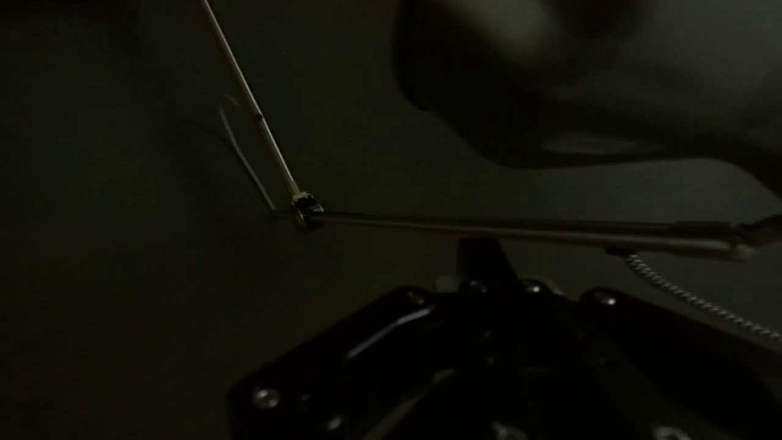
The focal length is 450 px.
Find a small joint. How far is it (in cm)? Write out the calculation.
Location: (305, 205)
Edge pixels: (301, 192), (313, 229)
Apparent size = √((313 - 301)² + (229 - 192)²) = 39 px
Real size ≈ 5.8 cm
Distance from the camera = focal length · real size / apparent size = 450 · 5.8 / 39 = 66.9 cm
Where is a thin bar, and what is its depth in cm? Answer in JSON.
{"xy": [242, 84], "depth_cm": 68.3}
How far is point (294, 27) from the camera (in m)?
0.866
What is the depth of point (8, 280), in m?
0.763
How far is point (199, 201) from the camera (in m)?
0.810
